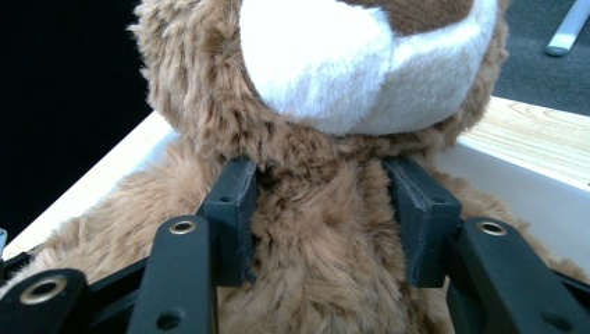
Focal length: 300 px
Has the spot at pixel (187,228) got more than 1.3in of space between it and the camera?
yes
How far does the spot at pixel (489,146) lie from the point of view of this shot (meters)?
0.29
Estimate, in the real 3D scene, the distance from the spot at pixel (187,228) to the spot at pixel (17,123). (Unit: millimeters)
998
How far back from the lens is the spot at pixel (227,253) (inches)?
3
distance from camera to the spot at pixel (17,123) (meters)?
0.78
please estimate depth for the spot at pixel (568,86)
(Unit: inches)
40
